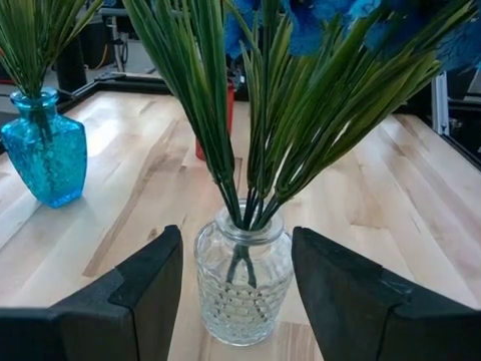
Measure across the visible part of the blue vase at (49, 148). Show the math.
Real size ≈ 12.7 cm
Opposite edges: (23, 95), (75, 199)
Size in pixels = √((75 - 23)² + (199 - 95)²) = 116 px
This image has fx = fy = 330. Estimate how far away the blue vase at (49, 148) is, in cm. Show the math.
Depth = focal length × real size / size in pixels = 330 × 12.7 / 116 = 36.1 cm
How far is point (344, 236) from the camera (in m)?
0.352
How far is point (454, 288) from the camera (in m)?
0.294
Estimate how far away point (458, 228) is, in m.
0.369
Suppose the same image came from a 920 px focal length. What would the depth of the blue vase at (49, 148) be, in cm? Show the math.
Depth = focal length × real size / size in pixels = 920 × 12.7 / 116 = 100.7 cm
